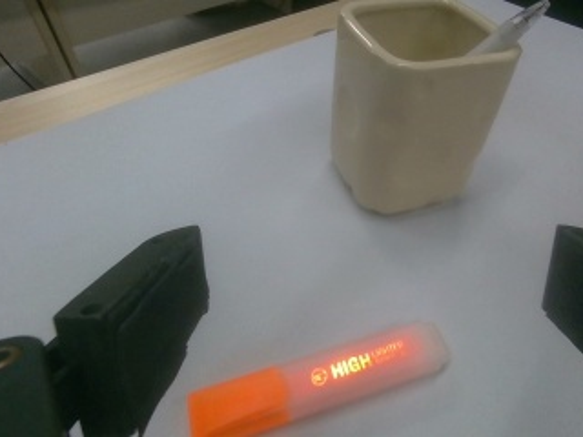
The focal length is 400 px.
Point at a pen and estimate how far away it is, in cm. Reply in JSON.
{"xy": [516, 26], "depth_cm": 19.0}
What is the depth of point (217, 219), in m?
0.252
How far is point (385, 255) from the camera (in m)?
0.242
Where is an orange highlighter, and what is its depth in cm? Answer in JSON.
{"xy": [283, 394], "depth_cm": 17.1}
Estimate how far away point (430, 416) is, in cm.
18.2
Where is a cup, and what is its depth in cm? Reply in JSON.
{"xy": [416, 91], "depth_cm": 18.7}
